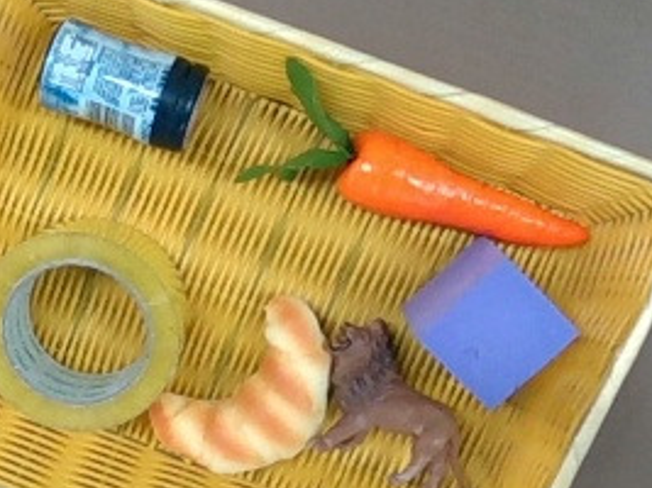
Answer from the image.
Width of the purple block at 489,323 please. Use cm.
7.2 cm
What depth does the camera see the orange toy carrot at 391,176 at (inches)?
19.4 in
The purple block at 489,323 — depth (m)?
0.481 m
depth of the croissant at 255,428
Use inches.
20.9 in
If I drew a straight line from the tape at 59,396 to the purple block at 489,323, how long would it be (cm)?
23.4 cm
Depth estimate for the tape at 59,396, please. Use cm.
51.9 cm
